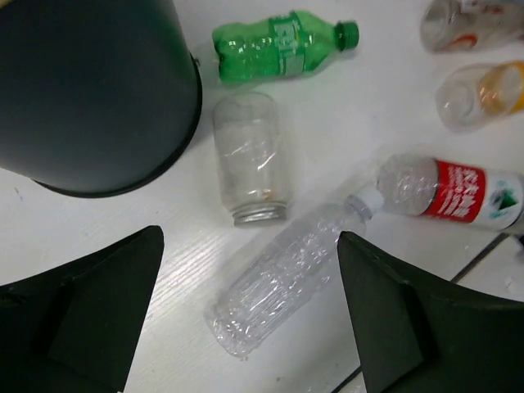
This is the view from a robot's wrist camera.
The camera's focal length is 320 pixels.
- Quick check: width of the green bottle at <288, 45>?
- 6.0 cm
- Let me know the length of the green bottle at <288, 45>.
- 15.6 cm
- How far does the red label at <461, 191> lie from the point of view of this shot?
- 30.7 cm
- Calculate the distance from the green bottle at <288, 45> to the red label at <461, 191>.
- 22.4 cm
- What's the camera's distance to the green bottle at <288, 45>?
- 32.8 cm
